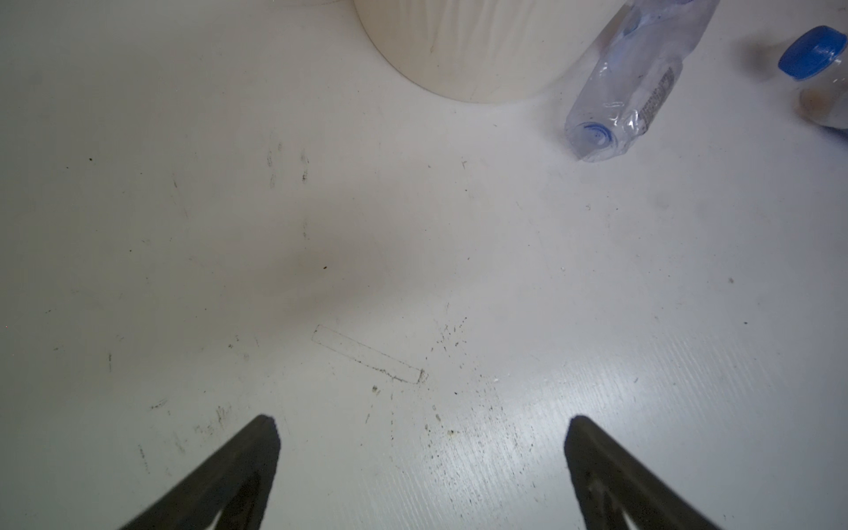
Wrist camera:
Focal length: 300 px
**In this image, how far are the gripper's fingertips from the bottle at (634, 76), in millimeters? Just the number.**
250

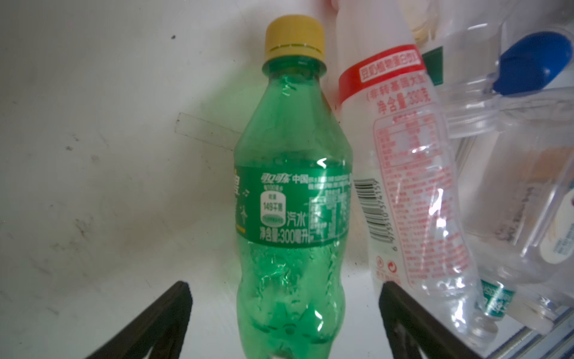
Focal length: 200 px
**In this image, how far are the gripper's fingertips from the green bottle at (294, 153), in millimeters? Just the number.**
61

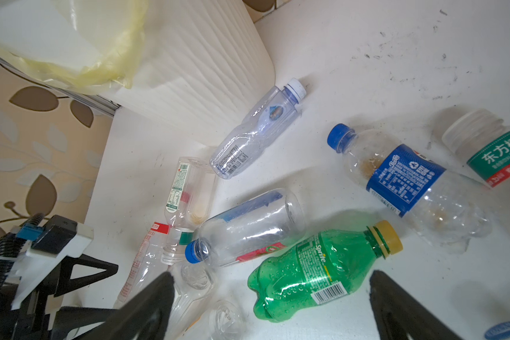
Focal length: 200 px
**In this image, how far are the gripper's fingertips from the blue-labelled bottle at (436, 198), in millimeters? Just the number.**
157

